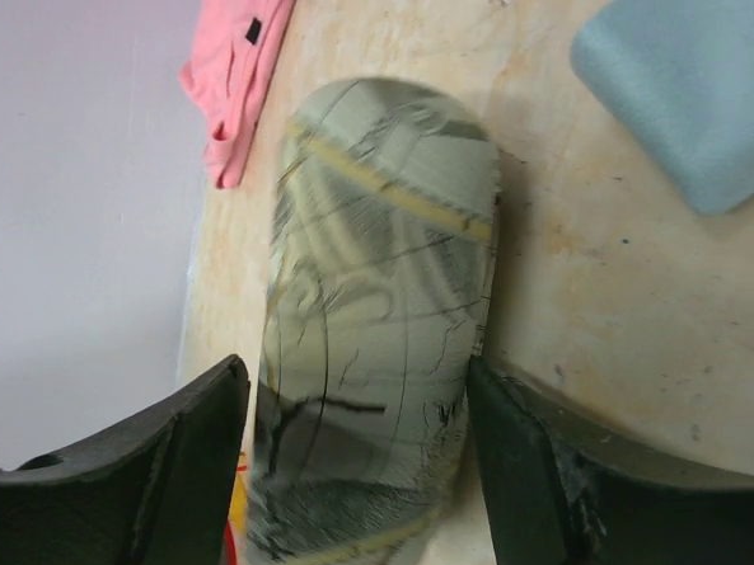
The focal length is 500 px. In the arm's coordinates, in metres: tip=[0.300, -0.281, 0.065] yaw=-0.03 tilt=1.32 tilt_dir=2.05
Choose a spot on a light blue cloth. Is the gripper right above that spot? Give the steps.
Light blue cloth: pixel (669, 64)
Where the gripper would land: (358, 369)
Offset right in the image ≈ 0.084 m
Offset up in the image ≈ 0.057 m
Image right, in the arm's axes = (cos(yaw), sin(yaw)) = (cos(-0.03), sin(-0.03)) = (1.000, -0.030)
Image up, in the arm's axes = (-sin(yaw), cos(yaw)) = (0.030, 1.000)
Move = offset right · image right + offset up · image up = 0.084 · (1.000, -0.030) + 0.057 · (0.030, 1.000) = (0.086, 0.054) m
Target = tip + move = (0.300, -0.281) + (0.086, 0.054) = (0.386, -0.227) m
Distance to move = √(0.086² + 0.054²) = 0.102 m
Lined up (within 0.02 m)? 0.102 ≥ 0.02, so no
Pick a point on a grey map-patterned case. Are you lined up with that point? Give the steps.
Grey map-patterned case: pixel (383, 246)
Where the gripper would land: (358, 369)
Offset right in the image ≈ 0.027 m
Offset up in the image ≈ 0.031 m
Image right, in the arm's axes = (cos(yaw), sin(yaw)) = (cos(-0.03), sin(-0.03)) = (1.000, -0.030)
Image up, in the arm's axes = (-sin(yaw), cos(yaw)) = (0.030, 1.000)
Move = offset right · image right + offset up · image up = 0.027 · (1.000, -0.030) + 0.031 · (0.030, 1.000) = (0.028, 0.030) m
Target = tip + move = (0.300, -0.281) + (0.028, 0.030) = (0.328, -0.251) m
Distance to move = √(0.028² + 0.030²) = 0.041 m
Lined up (within 0.02 m)? 0.041 ≥ 0.02, so no
